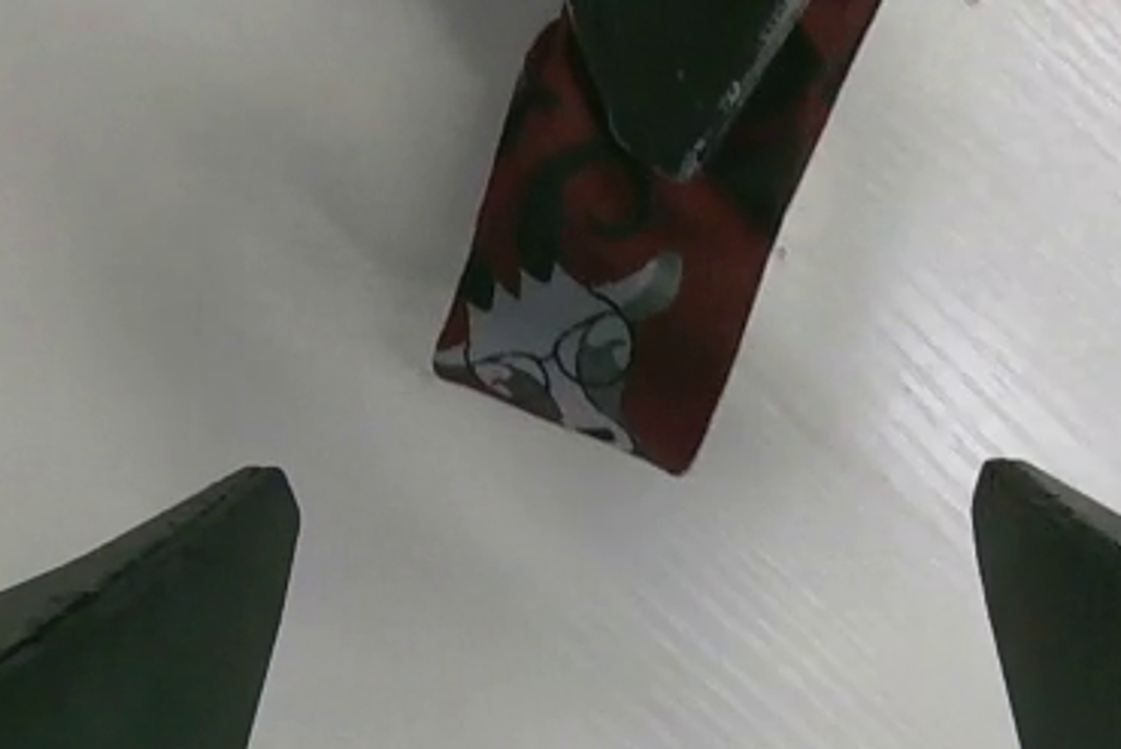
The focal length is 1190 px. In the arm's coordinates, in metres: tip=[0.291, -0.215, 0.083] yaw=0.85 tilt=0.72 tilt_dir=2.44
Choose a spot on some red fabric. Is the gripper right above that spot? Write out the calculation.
Red fabric: at (610, 286)
Spot straight below the gripper: (625, 435)
Offset right in the picture: about -0.002 m
Offset up in the picture: about 0.022 m
Picture right, in the arm's axes = (cos(yaw), sin(yaw)) = (cos(0.85), sin(0.85)) = (0.660, 0.751)
Picture up, in the arm's axes = (-sin(yaw), cos(yaw)) = (-0.751, 0.660)
Move = offset right * picture right + offset up * picture up = -0.002 * (0.660, 0.751) + 0.022 * (-0.751, 0.660) = (-0.018, 0.013) m
New position = tip + move = (0.291, -0.215) + (-0.018, 0.013) = (0.273, -0.202) m
Distance to move = sqrt((-0.018)^2 + 0.013^2) = 0.022 m
Lined up (within 0.02 m)? 0.022 >= 0.02, so no
